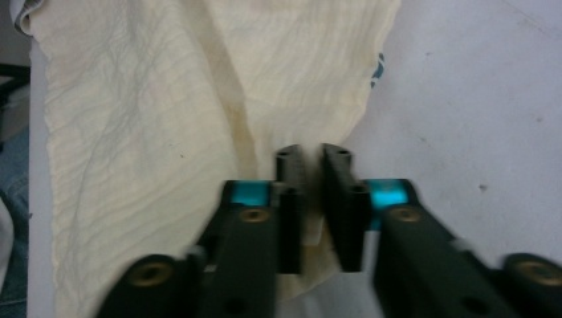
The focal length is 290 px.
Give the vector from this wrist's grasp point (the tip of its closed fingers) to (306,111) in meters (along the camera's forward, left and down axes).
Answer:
(0.009, -0.002, -0.026)

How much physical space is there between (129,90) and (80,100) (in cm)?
3.9

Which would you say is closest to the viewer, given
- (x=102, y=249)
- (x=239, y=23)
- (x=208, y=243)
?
(x=208, y=243)

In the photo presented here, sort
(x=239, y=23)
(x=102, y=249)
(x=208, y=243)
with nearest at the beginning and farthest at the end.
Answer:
(x=208, y=243)
(x=102, y=249)
(x=239, y=23)

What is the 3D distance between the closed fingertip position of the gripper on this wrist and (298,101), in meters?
0.035

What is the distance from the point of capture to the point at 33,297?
135mm

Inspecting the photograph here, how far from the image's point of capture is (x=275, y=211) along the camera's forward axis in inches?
2.75

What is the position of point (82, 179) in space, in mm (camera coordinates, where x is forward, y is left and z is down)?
(150, 104, 11)

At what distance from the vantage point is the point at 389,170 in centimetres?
11.5

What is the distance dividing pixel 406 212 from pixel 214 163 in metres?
0.081

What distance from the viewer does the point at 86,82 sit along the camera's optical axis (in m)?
0.186

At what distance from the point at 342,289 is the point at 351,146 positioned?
0.053 m

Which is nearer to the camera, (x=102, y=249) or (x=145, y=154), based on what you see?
(x=102, y=249)

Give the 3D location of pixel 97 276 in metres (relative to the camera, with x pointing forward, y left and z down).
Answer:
(0.112, 0.072, 0.046)

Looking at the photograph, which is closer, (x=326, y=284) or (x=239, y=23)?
(x=326, y=284)

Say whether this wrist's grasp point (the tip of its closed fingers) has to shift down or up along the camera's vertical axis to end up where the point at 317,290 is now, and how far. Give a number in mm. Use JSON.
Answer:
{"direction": "down", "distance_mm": 37}

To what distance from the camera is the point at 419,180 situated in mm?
110

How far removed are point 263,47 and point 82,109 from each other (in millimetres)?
119

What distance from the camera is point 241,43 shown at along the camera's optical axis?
15.9 cm

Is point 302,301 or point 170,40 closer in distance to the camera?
point 302,301

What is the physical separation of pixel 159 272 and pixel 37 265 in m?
0.133

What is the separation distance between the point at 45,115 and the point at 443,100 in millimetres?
229

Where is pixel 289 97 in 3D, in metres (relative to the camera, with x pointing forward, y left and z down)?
(0.131, -0.004, -0.028)

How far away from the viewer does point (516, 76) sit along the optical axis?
11.7cm

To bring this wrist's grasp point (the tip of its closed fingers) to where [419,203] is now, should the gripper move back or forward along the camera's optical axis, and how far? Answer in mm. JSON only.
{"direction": "back", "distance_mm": 39}

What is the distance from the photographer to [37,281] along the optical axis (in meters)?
0.138

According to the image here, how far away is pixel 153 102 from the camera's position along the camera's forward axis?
15.7cm
